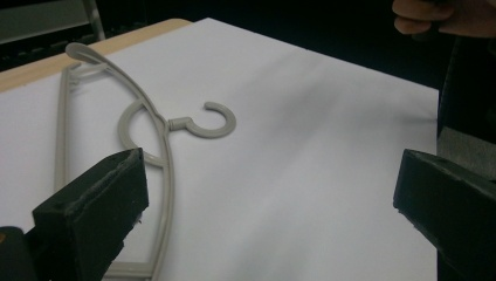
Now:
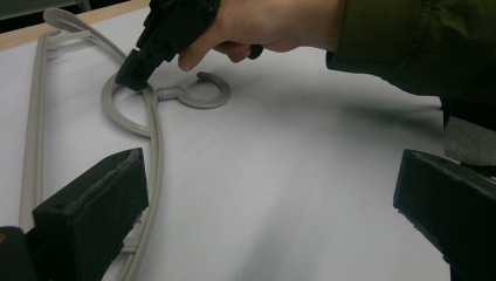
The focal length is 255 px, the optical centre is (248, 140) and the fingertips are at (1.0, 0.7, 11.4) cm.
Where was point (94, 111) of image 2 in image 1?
[111, 142]
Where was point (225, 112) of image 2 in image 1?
[231, 141]
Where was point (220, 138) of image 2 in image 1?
[226, 167]
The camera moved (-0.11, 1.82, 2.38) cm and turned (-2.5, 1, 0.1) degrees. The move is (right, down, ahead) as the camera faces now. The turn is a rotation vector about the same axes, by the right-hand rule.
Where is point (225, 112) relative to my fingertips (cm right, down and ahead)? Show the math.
Same point in image 1: (231, 141)
Lens distortion: small
With the camera's turn undone = (231, 141) rotated by (2.5, -1, -0.1) degrees = (227, 130)
Shift in y = 130 - 112 = 18 px
Pixels from centre = 130 - 140 = -10 px
Depth = (focal length * move down - pixels from centre * move ahead) / shift = (255 * 1.82 - (-10) * 2.38) / 18 = (464.1 - (-23.8)) / 18 = 487.9 / 18 = 27.1 cm
Right of the camera = (x - centre x) * depth / focal length = (225 - 248) * 27.1 / 255 = -2.4 cm
Down from the camera = (y - centre y) * depth / focal length = (112 - 140) * 27.1 / 255 = -3.0 cm
From the fingertips = (right, down, depth) - fingertips = (-2.4, -3.0, 27.1) - (1.0, 0.7, 11.4) = (-3.4, -3.7, 15.7) cm
Between the fingers? no
